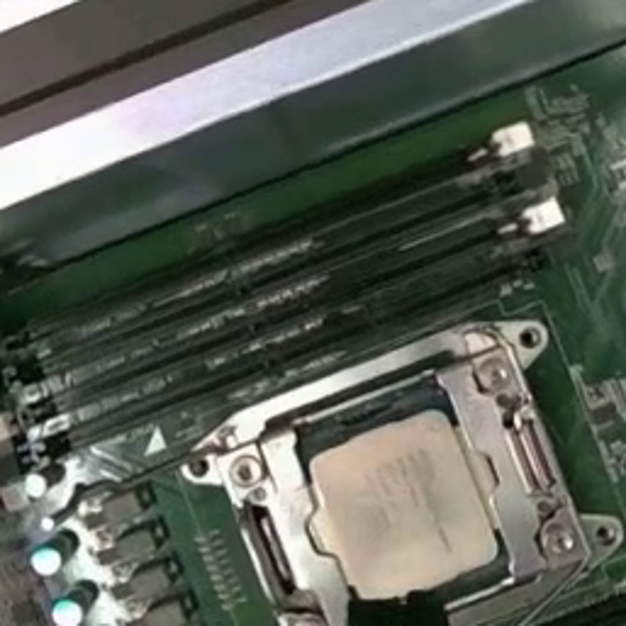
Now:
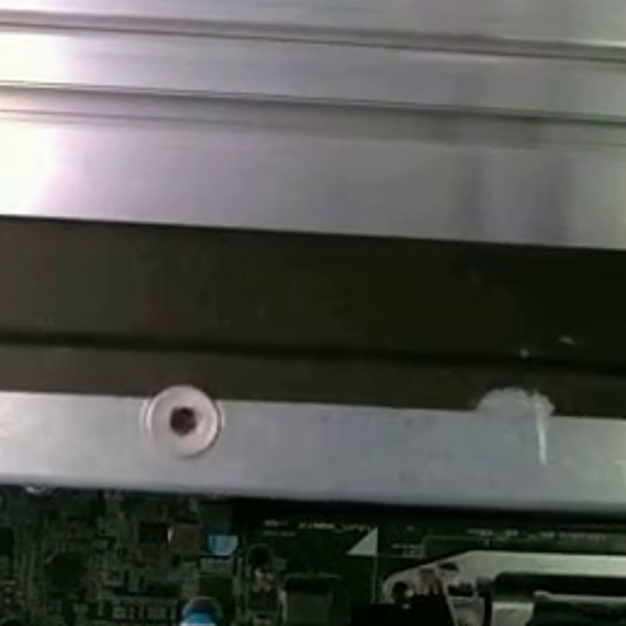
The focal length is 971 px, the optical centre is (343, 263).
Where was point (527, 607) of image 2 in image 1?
[291, 436]
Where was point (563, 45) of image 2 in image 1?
out of view
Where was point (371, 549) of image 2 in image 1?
[161, 443]
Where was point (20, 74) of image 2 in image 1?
out of view
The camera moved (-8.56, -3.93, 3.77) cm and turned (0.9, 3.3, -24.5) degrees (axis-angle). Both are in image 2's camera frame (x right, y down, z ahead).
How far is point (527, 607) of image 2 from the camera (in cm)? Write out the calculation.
Match in image 1: (291, 436)
Lens distortion: small
With the camera's turn undone = (291, 436) rotated by (-0.9, -3.3, 24.5) degrees = (165, 403)
Parallax in x = 165 - 527 = -362 px
Pixels from centre = 165 - 343 = -178 px
Depth = (focal length * move right - pixels from centre * move ahead) / parallax = (971 * (-8.56) - (-178) * 3.77) / (-362) = (-8311.76 - (-671.06)) / (-362) = -7640.7 / (-362) = 21.1 cm
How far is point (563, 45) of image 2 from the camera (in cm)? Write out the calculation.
Match in image 1: out of view, so can't triangulate
Estimated depth ≈ 24.7 cm
